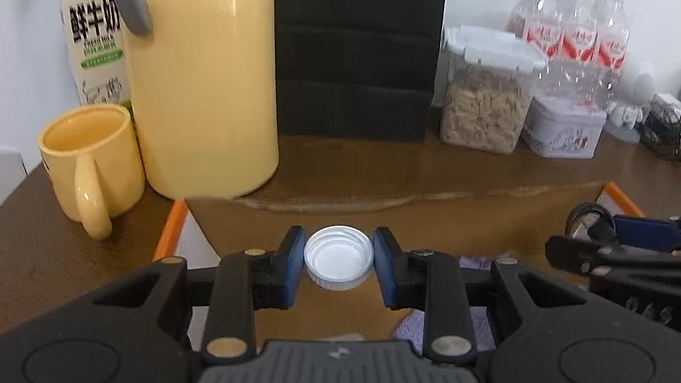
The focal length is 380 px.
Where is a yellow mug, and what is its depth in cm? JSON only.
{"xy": [92, 163], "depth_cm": 25.4}
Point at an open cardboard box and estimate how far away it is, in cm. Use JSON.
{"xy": [395, 209], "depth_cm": 24.5}
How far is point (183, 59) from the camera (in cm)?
26.6
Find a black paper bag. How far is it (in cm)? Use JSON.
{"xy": [354, 4], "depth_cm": 38.5}
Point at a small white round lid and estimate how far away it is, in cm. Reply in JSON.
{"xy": [339, 258], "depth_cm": 13.0}
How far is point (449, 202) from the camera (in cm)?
24.7
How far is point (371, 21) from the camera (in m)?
0.39
